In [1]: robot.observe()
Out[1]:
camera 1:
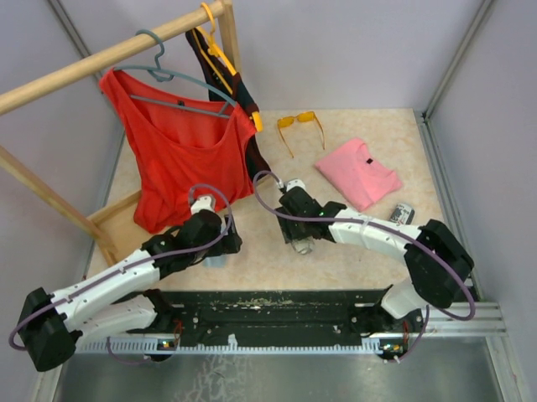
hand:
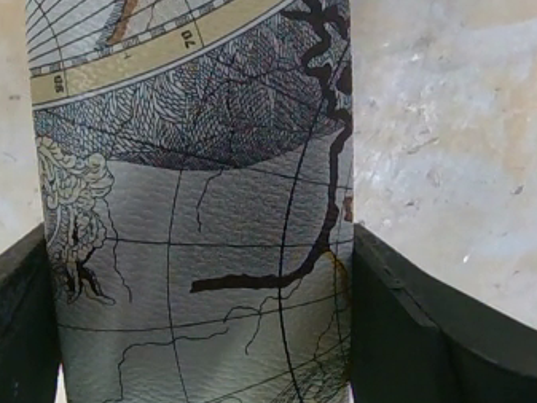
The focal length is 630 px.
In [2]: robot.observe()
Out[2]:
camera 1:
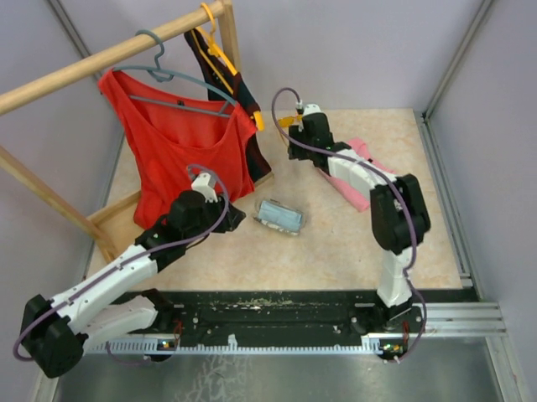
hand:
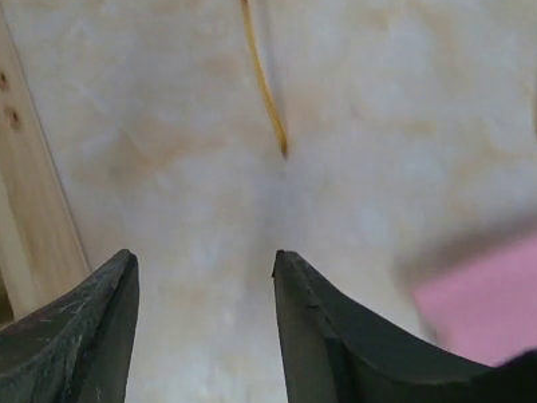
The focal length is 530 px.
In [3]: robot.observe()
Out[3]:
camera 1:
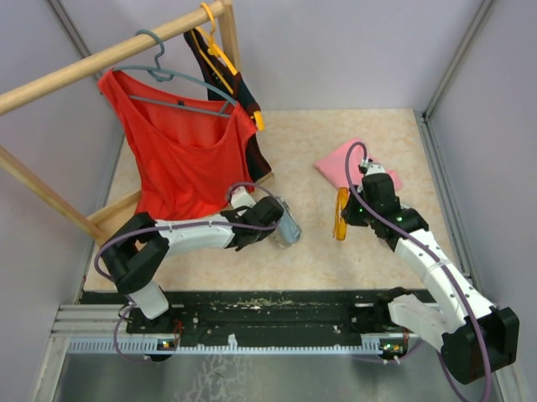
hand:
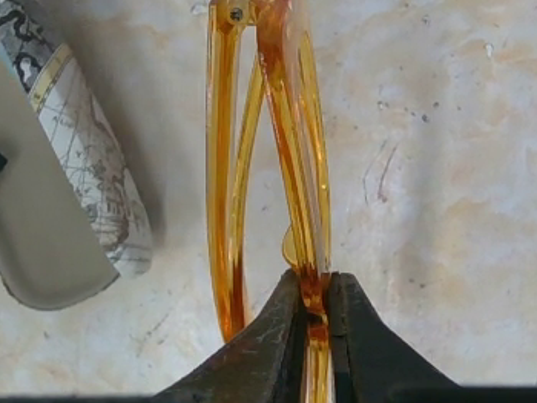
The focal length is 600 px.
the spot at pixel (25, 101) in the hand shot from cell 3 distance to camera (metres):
0.315
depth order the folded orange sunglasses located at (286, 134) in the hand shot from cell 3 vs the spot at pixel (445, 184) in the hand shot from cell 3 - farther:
spot at pixel (445, 184) in the hand shot from cell 3
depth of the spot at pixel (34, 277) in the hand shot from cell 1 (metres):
0.109
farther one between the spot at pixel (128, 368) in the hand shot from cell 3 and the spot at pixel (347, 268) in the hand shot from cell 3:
spot at pixel (128, 368) in the hand shot from cell 3
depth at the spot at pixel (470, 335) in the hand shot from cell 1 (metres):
0.085
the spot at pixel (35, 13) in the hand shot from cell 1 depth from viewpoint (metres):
0.109
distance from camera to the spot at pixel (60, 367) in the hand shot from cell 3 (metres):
0.354
